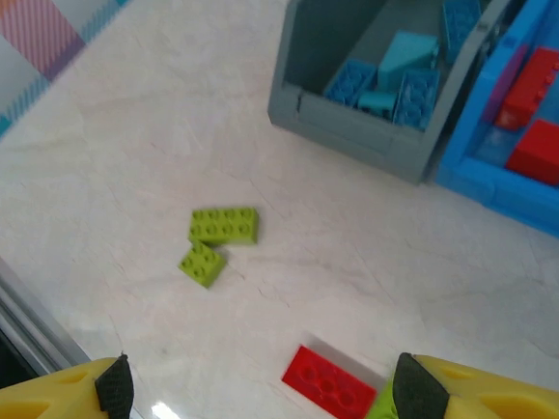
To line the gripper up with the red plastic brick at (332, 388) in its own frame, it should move 54mm right and 153mm down.
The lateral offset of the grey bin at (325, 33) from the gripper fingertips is 63mm right.
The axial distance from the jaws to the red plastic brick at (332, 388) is 131mm.
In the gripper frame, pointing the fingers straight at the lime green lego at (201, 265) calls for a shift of 53mm left and 107mm down.
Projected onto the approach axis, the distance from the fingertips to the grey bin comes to 336mm.
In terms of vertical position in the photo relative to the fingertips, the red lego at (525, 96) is further up.
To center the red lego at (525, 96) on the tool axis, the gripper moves 215mm right and 38mm up.
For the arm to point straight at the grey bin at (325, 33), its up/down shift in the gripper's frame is 85mm up.
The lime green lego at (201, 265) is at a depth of 346mm.
